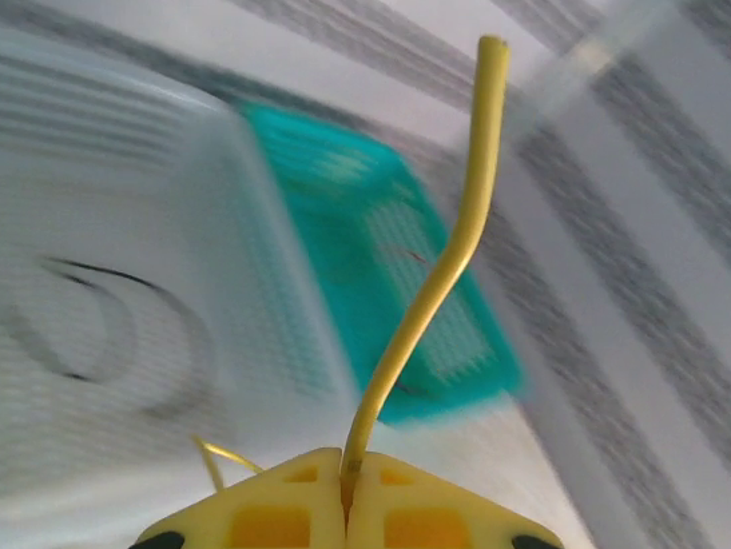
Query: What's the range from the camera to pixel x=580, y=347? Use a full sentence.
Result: From the viewpoint of this photo, pixel x=580, y=347 is 30.3 in away.
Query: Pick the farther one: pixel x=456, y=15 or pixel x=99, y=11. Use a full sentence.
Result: Between pixel x=456, y=15 and pixel x=99, y=11, the more distant from the lens is pixel x=456, y=15.
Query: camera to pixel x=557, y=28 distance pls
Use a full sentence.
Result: Along the camera's viewing axis, pixel x=557, y=28 is 28.0 in out.
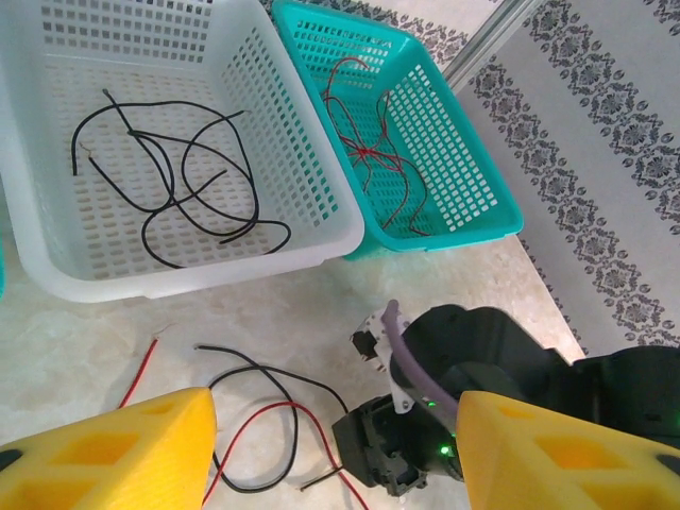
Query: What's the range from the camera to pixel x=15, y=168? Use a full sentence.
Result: From the viewpoint of this photo, pixel x=15, y=168 is 10.5 in away.
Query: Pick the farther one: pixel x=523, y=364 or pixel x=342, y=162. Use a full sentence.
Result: Between pixel x=523, y=364 and pixel x=342, y=162, the more distant from the lens is pixel x=342, y=162.
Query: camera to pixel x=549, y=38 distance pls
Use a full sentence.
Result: Along the camera's viewing axis, pixel x=549, y=38 is 27.1 in out.
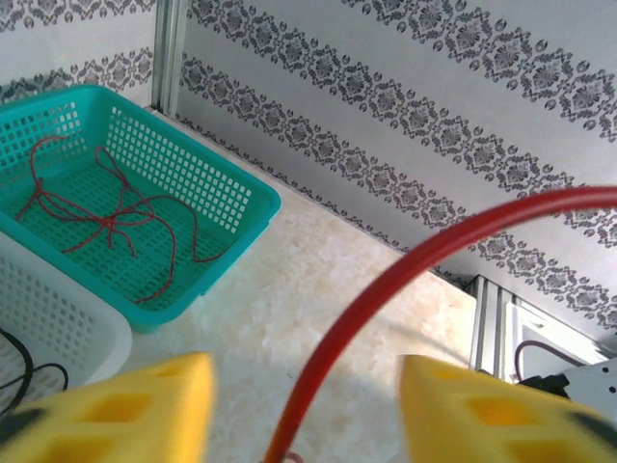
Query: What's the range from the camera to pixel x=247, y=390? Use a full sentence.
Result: From the viewpoint of this photo, pixel x=247, y=390 is 17.2 in away.
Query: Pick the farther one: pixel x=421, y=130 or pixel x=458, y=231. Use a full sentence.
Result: Between pixel x=421, y=130 and pixel x=458, y=231, the more distant from the lens is pixel x=421, y=130.
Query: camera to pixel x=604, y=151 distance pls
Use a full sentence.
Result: Along the camera's viewing axis, pixel x=604, y=151 is 21.0 in out.
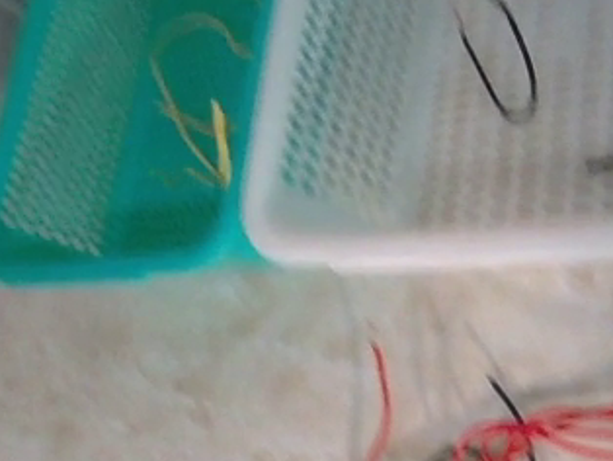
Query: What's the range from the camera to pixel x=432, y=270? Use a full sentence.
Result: From the viewpoint of this photo, pixel x=432, y=270 is 17.7 in away.
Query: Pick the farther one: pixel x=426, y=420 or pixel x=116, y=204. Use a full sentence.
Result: Between pixel x=426, y=420 and pixel x=116, y=204, the more distant from the lens is pixel x=116, y=204.
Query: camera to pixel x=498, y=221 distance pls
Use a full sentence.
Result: Along the camera's viewing axis, pixel x=498, y=221 is 16.9 in out.
